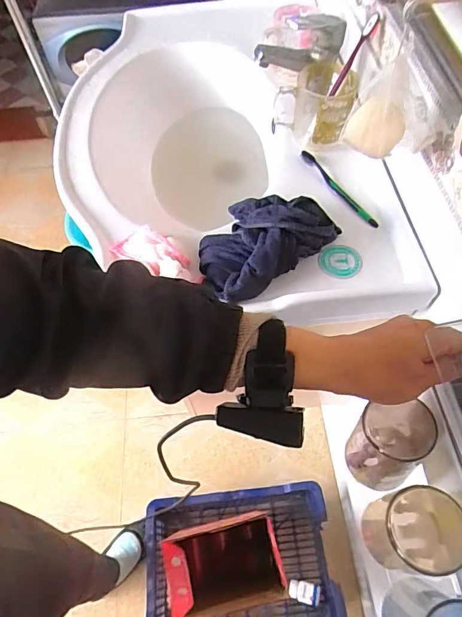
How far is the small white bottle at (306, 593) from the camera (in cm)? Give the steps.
Opposite edges: (288, 588), (320, 597)
Real span across the line of sight: about 7.9 cm
Span in pixels = sqrt((320 - 288)^2 + (597 - 588)^2) = 33 px
Focal length: about 420 px
Distance = focal length * real span / span in pixels = 420 * 7.9 / 33 = 100.5 cm
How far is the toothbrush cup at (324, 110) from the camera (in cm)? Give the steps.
Opposite edges: (325, 62), (325, 147)
Real span across the line of sight: about 12.8 cm
Span in pixels = 147 - 62 = 85 px
Distance = focal length * real span / span in pixels = 420 * 12.8 / 85 = 63.2 cm
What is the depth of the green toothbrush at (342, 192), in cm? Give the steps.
Opposite edges: (301, 151), (376, 228)
Real span across the line of sight: about 15.7 cm
Span in pixels = sqrt((376 - 301)^2 + (228 - 151)^2) = 107 px
Distance = focal length * real span / span in pixels = 420 * 15.7 / 107 = 61.6 cm
